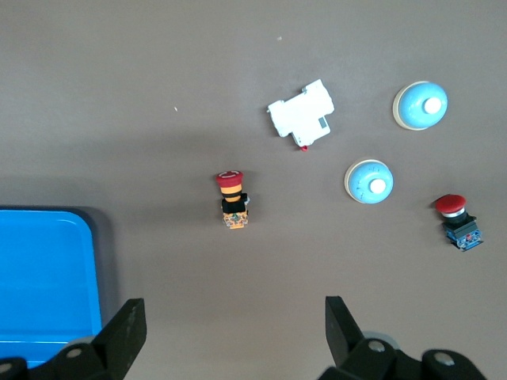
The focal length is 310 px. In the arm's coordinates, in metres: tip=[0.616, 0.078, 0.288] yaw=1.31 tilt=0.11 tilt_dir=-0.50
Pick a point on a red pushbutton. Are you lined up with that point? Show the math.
Red pushbutton: pixel (458, 219)
Going straight down, the gripper lands at: (251, 188)
Offset right in the image: about 0.291 m
Offset up in the image: about -0.041 m
Image right, in the arm's axes = (cos(yaw), sin(yaw)) = (cos(1.31), sin(1.31)) = (0.258, 0.966)
Image up, in the arm's axes = (-sin(yaw), cos(yaw)) = (-0.966, 0.258)
Move = offset right * image right + offset up * image up = 0.291 * (0.258, 0.966) + (-0.041) * (-0.966, 0.258) = (0.115, 0.271) m
Goal = tip + move = (0.616, 0.078) + (0.115, 0.271) = (0.731, 0.349) m
Distance to move = sqrt(0.115^2 + 0.271^2) = 0.294 m
Lined up (within 0.02 m)? 0.294 >= 0.02, so no
